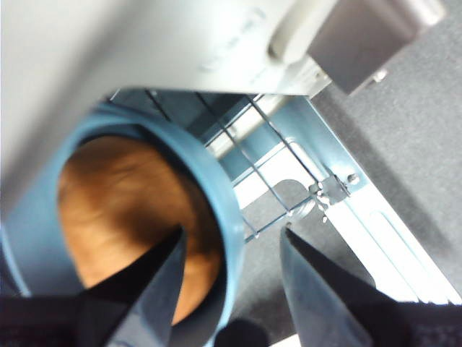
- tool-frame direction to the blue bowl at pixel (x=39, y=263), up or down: Down
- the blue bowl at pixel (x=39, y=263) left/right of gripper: Left
